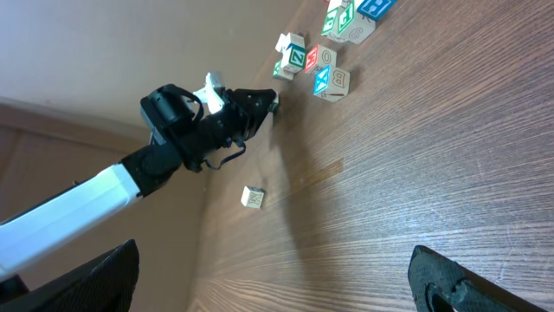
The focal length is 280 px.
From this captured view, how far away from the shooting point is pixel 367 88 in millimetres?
300

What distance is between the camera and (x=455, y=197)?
0.19m

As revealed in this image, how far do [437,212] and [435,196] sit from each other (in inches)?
0.46

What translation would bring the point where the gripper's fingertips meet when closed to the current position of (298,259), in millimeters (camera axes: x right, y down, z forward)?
(30, 94, 253)

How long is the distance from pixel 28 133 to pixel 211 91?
2.413 ft

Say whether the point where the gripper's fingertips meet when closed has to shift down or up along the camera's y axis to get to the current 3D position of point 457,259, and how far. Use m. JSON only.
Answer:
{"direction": "down", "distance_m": 0.031}

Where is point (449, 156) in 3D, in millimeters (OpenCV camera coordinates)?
(124, 1, 197)

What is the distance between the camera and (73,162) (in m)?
0.87

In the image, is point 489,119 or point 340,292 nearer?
point 489,119

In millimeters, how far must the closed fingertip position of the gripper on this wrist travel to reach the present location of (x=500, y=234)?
144

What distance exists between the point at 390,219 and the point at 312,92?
243mm

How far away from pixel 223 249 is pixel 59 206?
0.38 metres

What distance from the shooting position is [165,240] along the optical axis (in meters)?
0.95

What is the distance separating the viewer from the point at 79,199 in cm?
35.5

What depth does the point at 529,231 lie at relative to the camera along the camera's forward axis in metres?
0.15

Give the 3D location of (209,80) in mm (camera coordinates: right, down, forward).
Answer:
(-116, -134, 499)

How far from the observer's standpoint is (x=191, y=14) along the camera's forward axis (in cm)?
58.5

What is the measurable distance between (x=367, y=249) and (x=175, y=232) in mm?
861

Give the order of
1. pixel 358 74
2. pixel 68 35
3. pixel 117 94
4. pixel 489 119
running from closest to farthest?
pixel 489 119, pixel 358 74, pixel 68 35, pixel 117 94

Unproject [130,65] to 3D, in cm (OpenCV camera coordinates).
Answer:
(-37.6, -23.5, 72.9)

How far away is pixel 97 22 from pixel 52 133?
1.516 feet

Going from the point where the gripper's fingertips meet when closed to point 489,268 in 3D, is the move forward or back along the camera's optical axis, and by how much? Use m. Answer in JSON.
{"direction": "forward", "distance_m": 0.065}

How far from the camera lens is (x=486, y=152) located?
0.575 feet

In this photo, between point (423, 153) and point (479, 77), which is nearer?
point (479, 77)

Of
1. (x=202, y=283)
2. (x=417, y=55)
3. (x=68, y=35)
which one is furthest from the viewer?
(x=202, y=283)

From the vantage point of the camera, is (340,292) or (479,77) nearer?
(479,77)

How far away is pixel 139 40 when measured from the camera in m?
0.65
